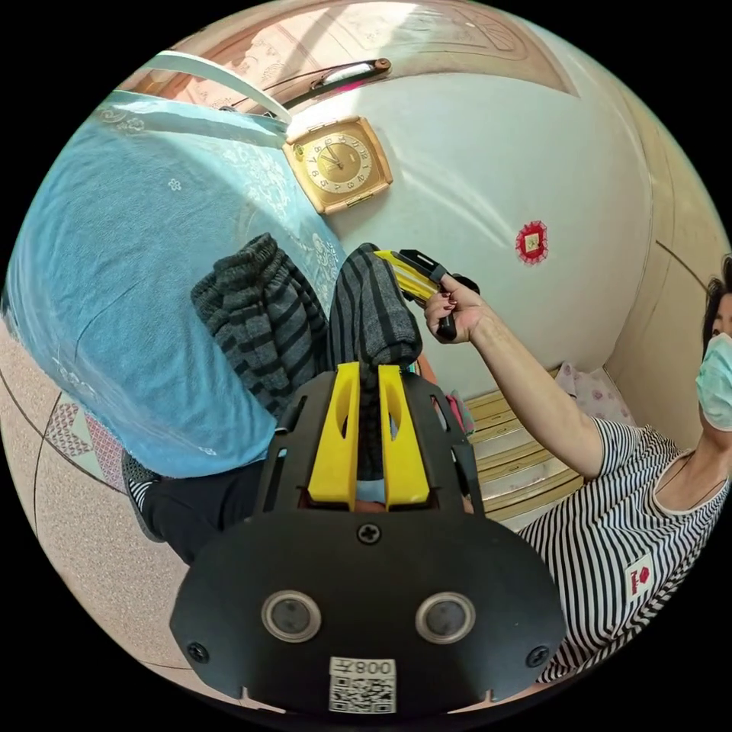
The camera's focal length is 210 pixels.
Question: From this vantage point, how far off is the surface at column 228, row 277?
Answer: 209 millimeters

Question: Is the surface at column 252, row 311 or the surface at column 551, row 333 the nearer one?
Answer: the surface at column 252, row 311

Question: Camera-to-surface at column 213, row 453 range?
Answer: 250 millimeters

